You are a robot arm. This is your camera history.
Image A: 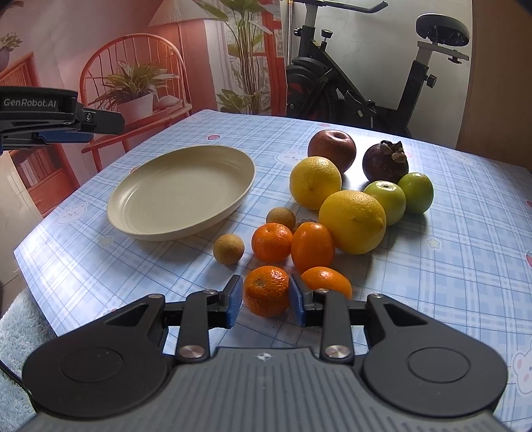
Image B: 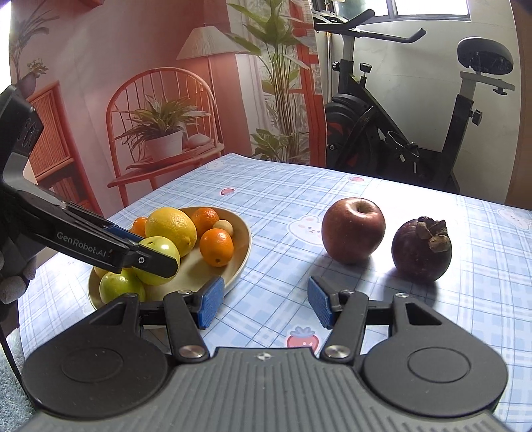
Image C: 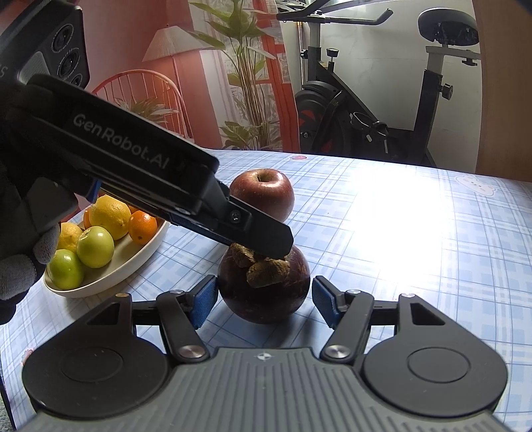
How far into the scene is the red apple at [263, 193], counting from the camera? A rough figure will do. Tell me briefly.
Maybe 21 cm.
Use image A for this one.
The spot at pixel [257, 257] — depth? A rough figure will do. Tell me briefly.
About 22 cm from the camera.
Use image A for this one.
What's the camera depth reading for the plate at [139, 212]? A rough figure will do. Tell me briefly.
It's about 29 cm away.
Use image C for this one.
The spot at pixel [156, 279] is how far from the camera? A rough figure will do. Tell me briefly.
The depth is 22 cm.
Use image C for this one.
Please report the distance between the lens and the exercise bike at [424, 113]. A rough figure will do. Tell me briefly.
It's roughly 66 cm from the lens.
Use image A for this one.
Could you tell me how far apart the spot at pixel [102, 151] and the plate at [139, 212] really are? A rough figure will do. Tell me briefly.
They're about 69 cm apart.
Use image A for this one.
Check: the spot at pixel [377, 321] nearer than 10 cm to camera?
yes
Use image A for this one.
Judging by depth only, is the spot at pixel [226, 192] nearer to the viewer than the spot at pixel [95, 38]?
yes
